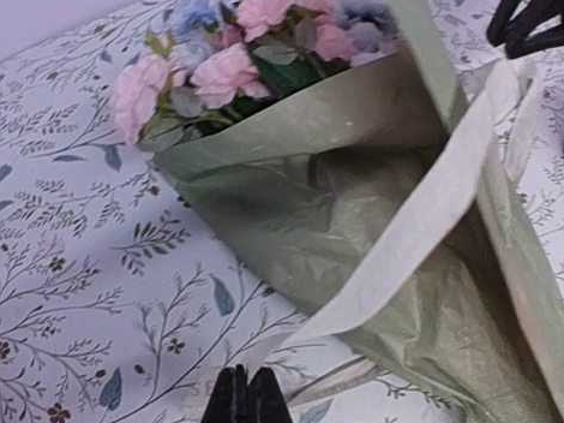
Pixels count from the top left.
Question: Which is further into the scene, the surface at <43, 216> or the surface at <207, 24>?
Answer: the surface at <207, 24>

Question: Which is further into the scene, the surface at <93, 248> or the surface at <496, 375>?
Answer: the surface at <93, 248>

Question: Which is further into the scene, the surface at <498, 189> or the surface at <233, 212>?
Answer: the surface at <233, 212>

